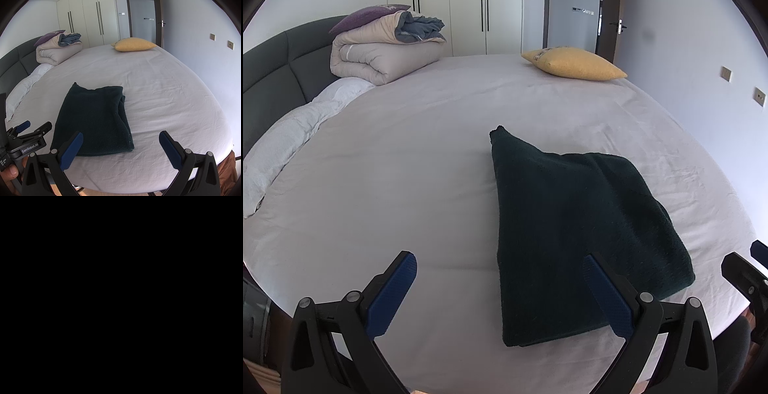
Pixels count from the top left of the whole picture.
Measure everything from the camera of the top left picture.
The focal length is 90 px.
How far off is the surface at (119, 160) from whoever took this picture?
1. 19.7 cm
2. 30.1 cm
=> 1
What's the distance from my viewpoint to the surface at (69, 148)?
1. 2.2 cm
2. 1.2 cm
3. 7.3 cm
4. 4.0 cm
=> 3
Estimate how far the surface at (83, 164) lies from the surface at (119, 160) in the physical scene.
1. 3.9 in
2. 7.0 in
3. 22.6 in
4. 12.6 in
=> 1
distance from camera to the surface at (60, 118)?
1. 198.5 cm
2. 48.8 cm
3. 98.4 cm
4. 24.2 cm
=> 4
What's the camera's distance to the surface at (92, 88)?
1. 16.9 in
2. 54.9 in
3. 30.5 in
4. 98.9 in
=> 1
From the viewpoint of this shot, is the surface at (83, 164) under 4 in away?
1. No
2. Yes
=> 1
